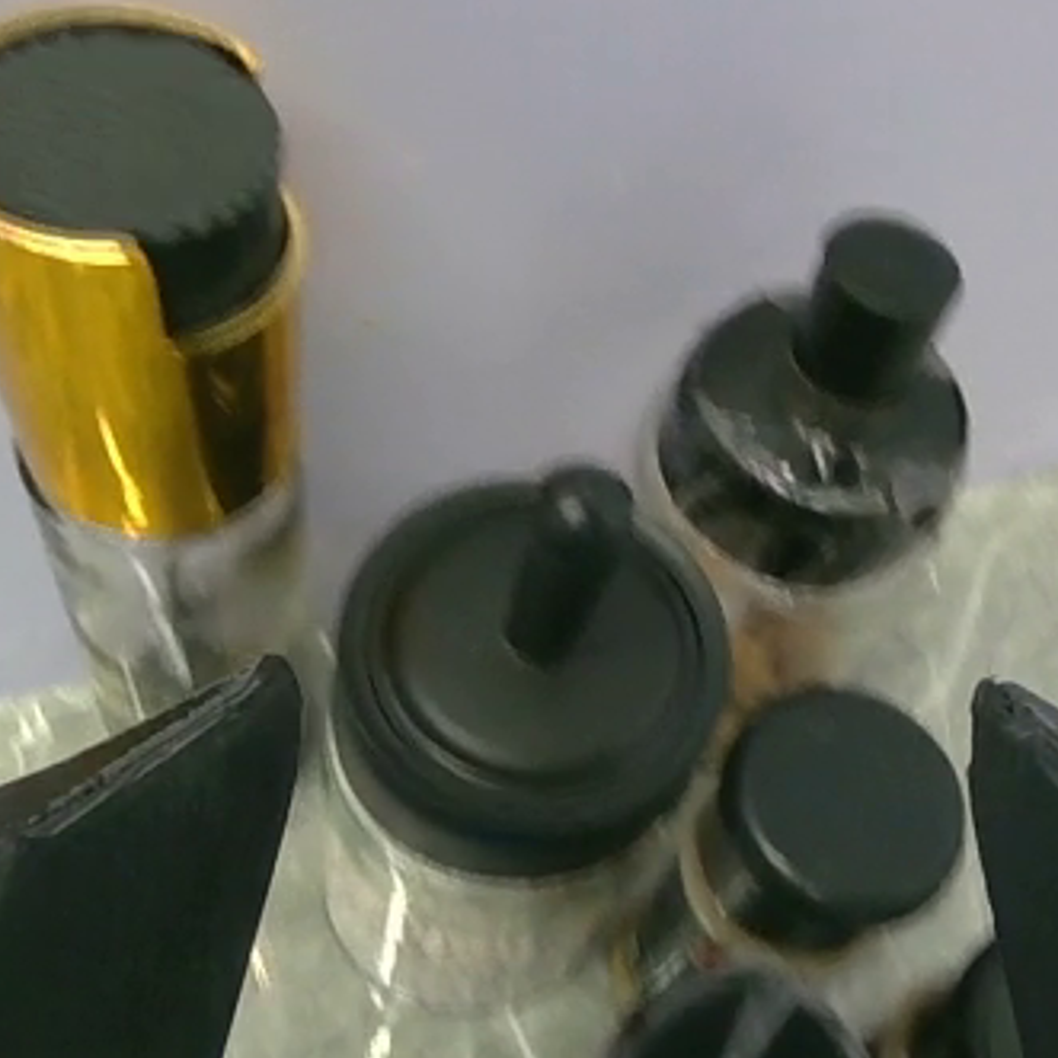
(1) is the gold-sleeved bottle at x=113, y=260 thinner than 0.08 meters across
Answer yes or no.
Solution: yes
(2) Give me the range from the camera to the gold-sleeved bottle at x=113, y=260.
Solution: 0.136 meters
